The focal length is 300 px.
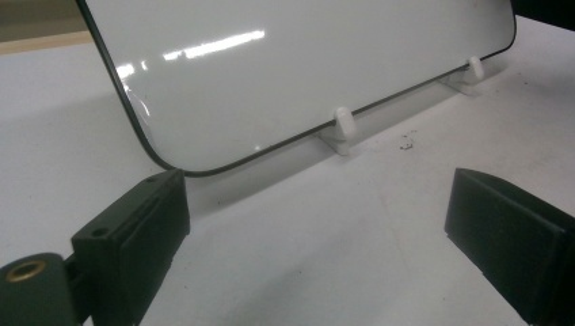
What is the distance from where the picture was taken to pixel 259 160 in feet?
0.695

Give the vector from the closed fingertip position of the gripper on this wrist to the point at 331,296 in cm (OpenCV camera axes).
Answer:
(1.3, 6.1, 3.6)

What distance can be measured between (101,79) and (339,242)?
0.258 m

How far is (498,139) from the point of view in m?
0.246

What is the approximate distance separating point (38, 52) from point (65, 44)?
6.1 cm

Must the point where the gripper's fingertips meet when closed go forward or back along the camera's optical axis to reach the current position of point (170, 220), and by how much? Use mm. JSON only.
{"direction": "back", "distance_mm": 33}

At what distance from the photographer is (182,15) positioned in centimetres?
15.6

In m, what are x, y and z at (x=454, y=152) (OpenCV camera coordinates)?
(0.132, -0.008, 0.231)

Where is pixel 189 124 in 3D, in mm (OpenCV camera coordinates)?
(-53, -21, 159)

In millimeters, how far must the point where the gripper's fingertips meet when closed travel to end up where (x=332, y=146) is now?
113

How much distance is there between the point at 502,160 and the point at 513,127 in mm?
55

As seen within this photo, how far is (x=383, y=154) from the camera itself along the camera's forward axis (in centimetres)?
22.5

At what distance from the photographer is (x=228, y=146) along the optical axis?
170 mm

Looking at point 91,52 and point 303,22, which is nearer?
point 303,22

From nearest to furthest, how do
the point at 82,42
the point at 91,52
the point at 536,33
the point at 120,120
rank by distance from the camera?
the point at 120,120 < the point at 91,52 < the point at 82,42 < the point at 536,33

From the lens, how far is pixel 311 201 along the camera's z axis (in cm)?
19.0

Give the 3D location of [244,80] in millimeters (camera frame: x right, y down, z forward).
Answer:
(-25, -48, 173)

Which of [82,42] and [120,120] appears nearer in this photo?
[120,120]

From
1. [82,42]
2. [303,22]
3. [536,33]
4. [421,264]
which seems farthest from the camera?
[536,33]

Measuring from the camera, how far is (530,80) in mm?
322

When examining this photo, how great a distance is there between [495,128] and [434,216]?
13.0cm

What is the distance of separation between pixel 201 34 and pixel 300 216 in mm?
119

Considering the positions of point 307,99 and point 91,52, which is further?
point 91,52

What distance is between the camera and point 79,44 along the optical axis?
315 mm

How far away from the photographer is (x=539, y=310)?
65mm

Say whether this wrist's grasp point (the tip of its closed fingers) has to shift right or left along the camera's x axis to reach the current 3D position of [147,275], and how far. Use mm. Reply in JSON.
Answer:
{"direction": "left", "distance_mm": 42}

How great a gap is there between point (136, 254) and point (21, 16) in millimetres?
1451
